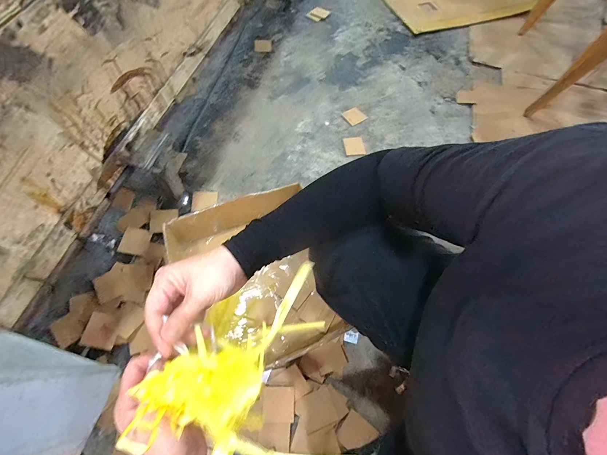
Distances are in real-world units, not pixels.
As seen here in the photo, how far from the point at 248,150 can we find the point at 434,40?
3.101 ft

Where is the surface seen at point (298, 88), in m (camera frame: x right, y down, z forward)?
(-0.019, -0.506, 1.047)

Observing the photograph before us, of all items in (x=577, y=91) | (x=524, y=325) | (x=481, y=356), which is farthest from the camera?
(x=577, y=91)

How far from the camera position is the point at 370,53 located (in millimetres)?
1160

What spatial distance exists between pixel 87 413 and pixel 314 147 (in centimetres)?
81.9

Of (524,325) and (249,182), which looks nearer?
(524,325)

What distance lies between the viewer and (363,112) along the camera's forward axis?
3.303 ft

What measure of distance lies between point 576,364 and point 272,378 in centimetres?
55.7

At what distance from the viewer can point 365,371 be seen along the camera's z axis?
2.136 ft

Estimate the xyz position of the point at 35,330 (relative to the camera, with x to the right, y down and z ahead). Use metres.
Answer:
(-0.616, 0.237, 0.660)

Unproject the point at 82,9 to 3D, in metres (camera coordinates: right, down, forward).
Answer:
(-0.337, -0.333, 0.437)

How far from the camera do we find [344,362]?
660mm

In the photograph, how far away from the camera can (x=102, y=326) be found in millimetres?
647

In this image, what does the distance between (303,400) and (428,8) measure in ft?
5.71

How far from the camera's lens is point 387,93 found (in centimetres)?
107.8

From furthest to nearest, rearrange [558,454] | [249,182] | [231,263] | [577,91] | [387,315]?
1. [577,91]
2. [249,182]
3. [387,315]
4. [231,263]
5. [558,454]

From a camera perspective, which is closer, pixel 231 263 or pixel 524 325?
pixel 524 325

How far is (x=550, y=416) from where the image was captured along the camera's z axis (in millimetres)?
168

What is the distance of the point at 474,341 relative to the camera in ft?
0.72

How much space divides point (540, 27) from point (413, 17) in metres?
0.55

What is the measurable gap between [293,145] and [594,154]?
82.9 centimetres

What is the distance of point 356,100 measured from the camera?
3.355ft

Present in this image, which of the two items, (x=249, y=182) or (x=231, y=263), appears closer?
(x=231, y=263)
